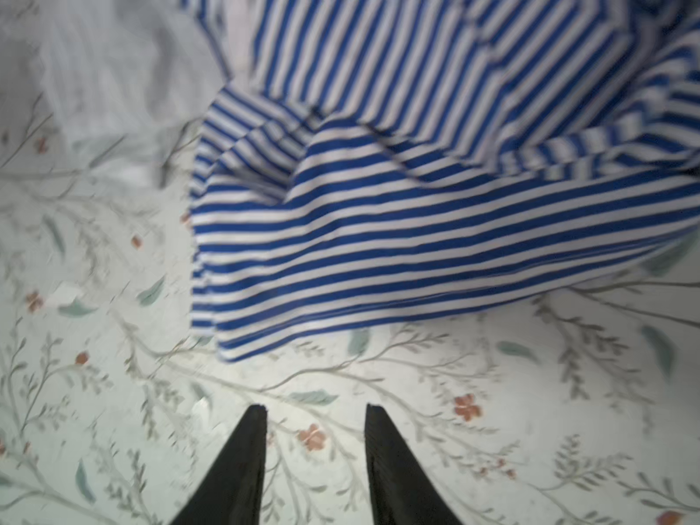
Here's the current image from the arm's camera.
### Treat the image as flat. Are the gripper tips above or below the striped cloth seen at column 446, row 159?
below

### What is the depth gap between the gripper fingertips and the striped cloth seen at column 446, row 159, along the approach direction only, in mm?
91

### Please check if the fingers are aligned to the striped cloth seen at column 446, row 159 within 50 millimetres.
no

